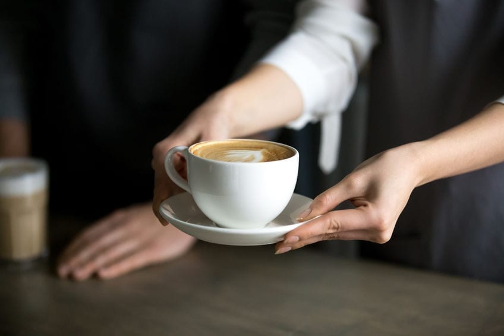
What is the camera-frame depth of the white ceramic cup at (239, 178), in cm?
101.4
